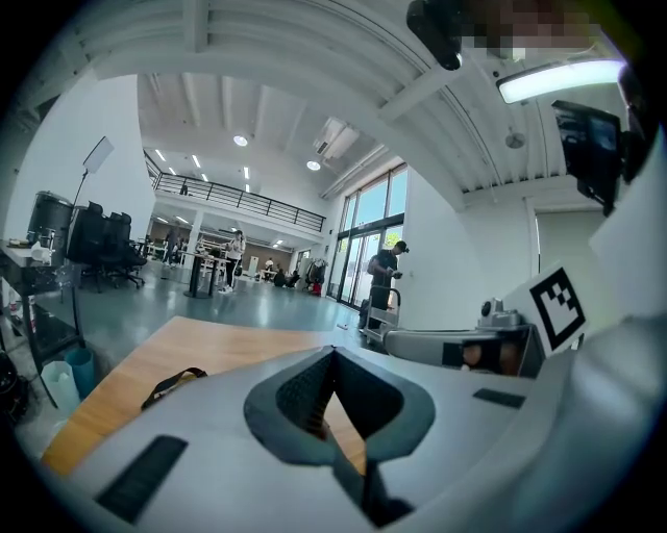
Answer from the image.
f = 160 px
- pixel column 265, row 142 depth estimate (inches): 205.2
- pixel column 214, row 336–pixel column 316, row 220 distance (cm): 648.3
